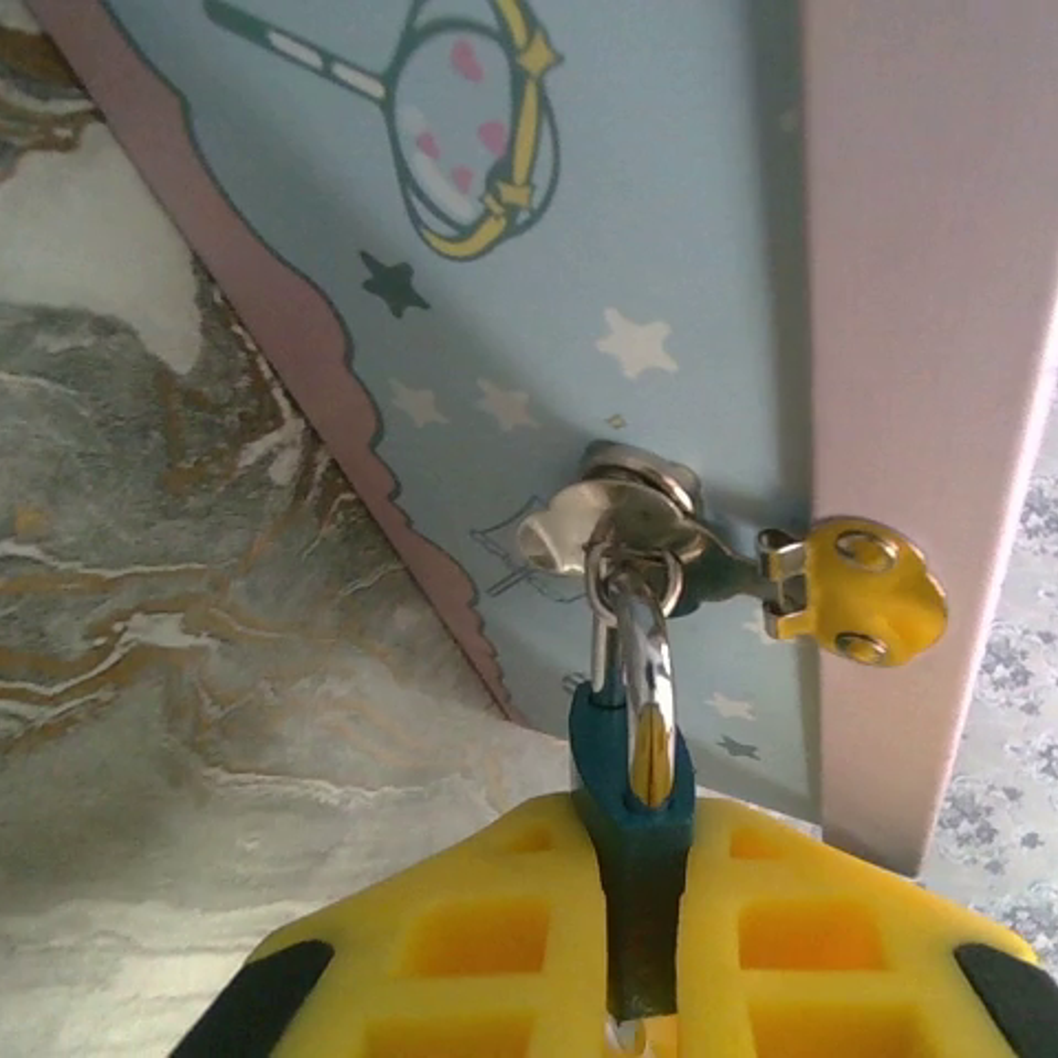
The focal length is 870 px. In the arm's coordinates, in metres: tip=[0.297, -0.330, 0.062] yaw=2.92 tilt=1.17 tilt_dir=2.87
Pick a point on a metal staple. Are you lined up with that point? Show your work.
Metal staple: pixel (671, 578)
Going straight down, the gripper lands at: (302, 740)
Gap right in the picture ≈ 0.004 m
Gap up in the picture ≈ 0.034 m
Picture right, in the arm's axes = (cos(yaw), sin(yaw)) = (cos(2.92), sin(2.92)) = (-0.976, 0.220)
Picture up, in the arm's axes = (-sin(yaw), cos(yaw)) = (-0.220, -0.976)
Move = gap right × picture right + gap up × picture up = 0.004 × (-0.976, 0.220) + 0.034 × (-0.220, -0.976) = (-0.011, -0.032) m
New position = tip + move = (0.297, -0.330) + (-0.011, -0.032) = (0.286, -0.362) m
Distance to move = √((-0.011)² + (-0.032)²) = 0.034 m
Lined up (within 0.02 m)? 0.034 ≥ 0.02, so no
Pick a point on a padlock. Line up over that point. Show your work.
Padlock: pixel (622, 761)
Going straight down, the gripper lands at: (302, 740)
Gap right in the picture ≈ -0.005 m, after correcting for the viewing angle (in raw pixels, the point is right of the landing spot)
Gap up in the picture ≈ 0.018 m, after correcting for the viewing angle (in raw pixels, the point is below the landing spot)
Picture right, in the arm's axes = (cos(yaw), sin(yaw)) = (cos(2.92), sin(2.92)) = (-0.976, 0.220)
Picture up, in the arm's axes = (-sin(yaw), cos(yaw)) = (-0.220, -0.976)
Move = gap right × picture right + gap up × picture up = -0.005 × (-0.976, 0.220) + 0.018 × (-0.220, -0.976) = (0.001, -0.019) m
New position = tip + move = (0.297, -0.330) + (0.001, -0.019) = (0.298, -0.349) m
Distance to move = √(0.001² + (-0.019)²) = 0.019 m
Lined up to begin with (within 0.02 m)? 0.019 < 0.02, so yes
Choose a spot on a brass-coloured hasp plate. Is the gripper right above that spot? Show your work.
Brass-coloured hasp plate: pixel (858, 591)
Going straight down, the gripper lands at: (302, 740)
Gap right in the picture ≈ 0.002 m
Gap up in the picture ≈ 0.037 m
Picture right, in the arm's axes = (cos(yaw), sin(yaw)) = (cos(2.92), sin(2.92)) = (-0.976, 0.220)
Picture up, in the arm's axes = (-sin(yaw), cos(yaw)) = (-0.220, -0.976)
Move = gap right × picture right + gap up × picture up = 0.002 × (-0.976, 0.220) + 0.037 × (-0.220, -0.976) = (-0.010, -0.036) m
New position = tip + move = (0.297, -0.330) + (-0.010, -0.036) = (0.287, -0.366) m
Distance to move = √((-0.010)² + (-0.036)²) = 0.037 m
Lined up (within 0.02 m)? 0.037 ≥ 0.02, so no
